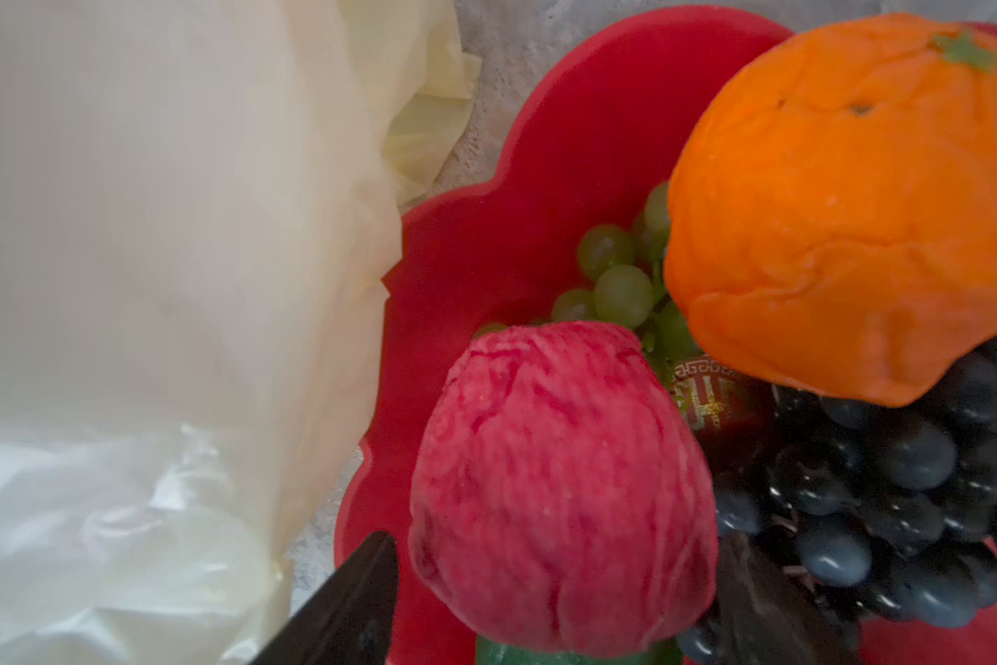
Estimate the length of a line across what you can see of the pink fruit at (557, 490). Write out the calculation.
Physical size ≈ 6.0 cm
Endpoints: (410, 490), (712, 490)
Size in the image = 712 - 410 = 302 px
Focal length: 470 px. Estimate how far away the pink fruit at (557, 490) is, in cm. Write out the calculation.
Distance = focal length × physical size / size in the image = 470 × 6.0 / 302 = 9.3 cm
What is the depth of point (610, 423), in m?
0.091
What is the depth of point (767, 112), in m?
0.085
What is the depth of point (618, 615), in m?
0.087
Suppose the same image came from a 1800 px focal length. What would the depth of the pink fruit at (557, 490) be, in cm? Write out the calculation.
Distance = focal length × physical size / size in the image = 1800 × 6.0 / 302 = 35.8 cm
